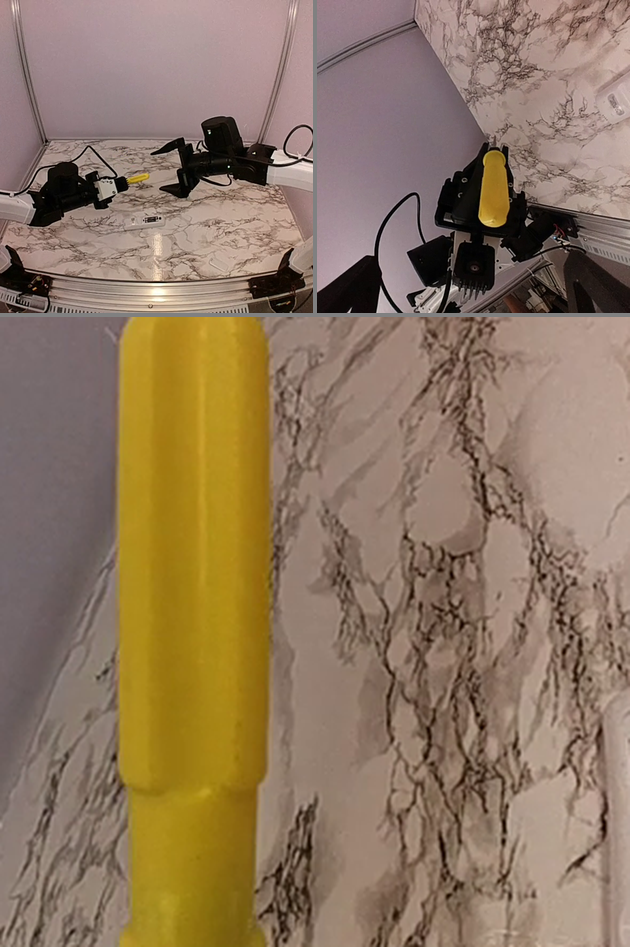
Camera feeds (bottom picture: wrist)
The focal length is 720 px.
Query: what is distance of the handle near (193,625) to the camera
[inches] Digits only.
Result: 2.9
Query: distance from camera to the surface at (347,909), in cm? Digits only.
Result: 29.5
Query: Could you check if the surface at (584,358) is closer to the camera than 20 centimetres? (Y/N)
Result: N
